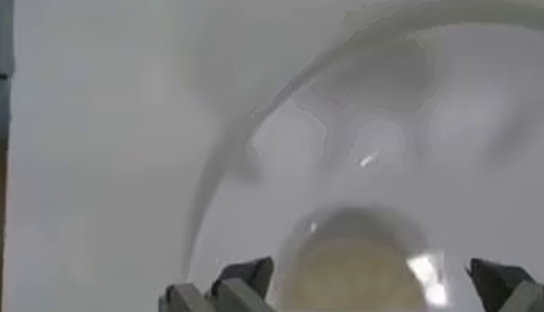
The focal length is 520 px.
Please give distance of the point at (259, 170) from the point at (402, 125).
1: 39 millimeters
2: 83 millimeters
Answer: 2
How much distance separates the camera from the point at (243, 239)?
1: 285 millimeters
2: 547 millimeters
Answer: 1
If I drew a straight line from the point at (508, 38) to the point at (316, 262), how long would it be?
1: 160 millimeters
2: 109 millimeters
Answer: 1
Find the depth of the point at (508, 38).
1: 124 millimeters
2: 264 millimeters
Answer: 2
How far is the point at (455, 260) from where the picture was taken?
1: 288 millimeters
2: 551 millimeters
Answer: 1
